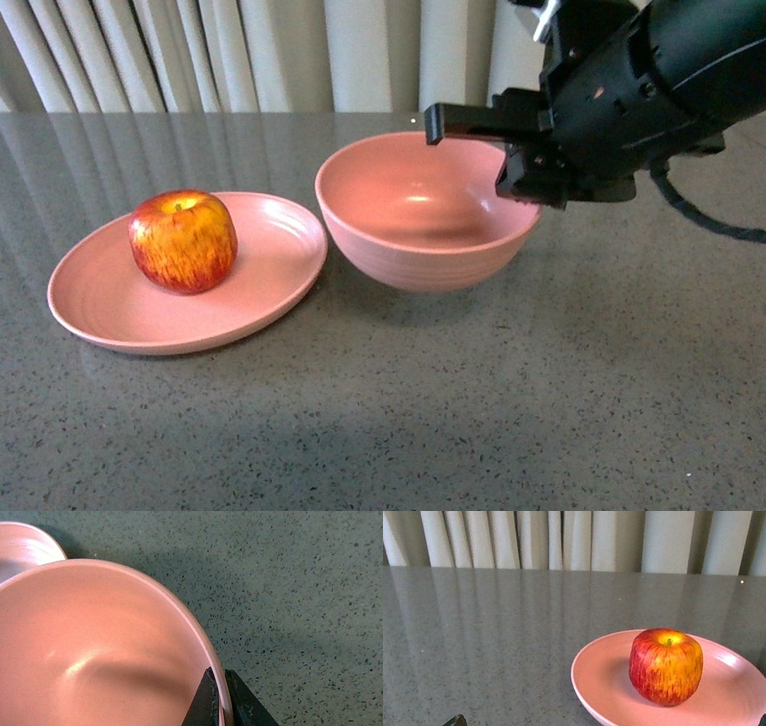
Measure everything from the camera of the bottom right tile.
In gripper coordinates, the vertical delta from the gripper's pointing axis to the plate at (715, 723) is 6.0 inches down.
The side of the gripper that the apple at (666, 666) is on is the right.
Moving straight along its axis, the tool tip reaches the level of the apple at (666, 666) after 7.0 inches.
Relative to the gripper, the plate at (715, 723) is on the right.
